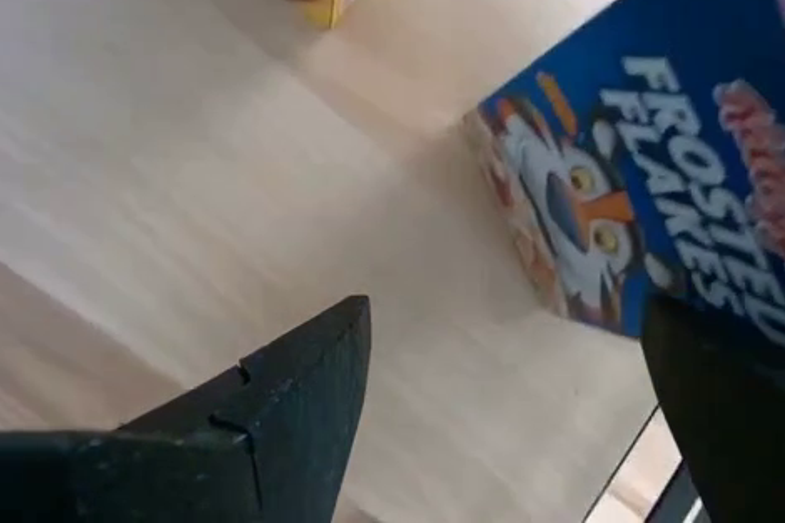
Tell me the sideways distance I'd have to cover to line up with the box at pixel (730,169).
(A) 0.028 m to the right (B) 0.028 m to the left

A

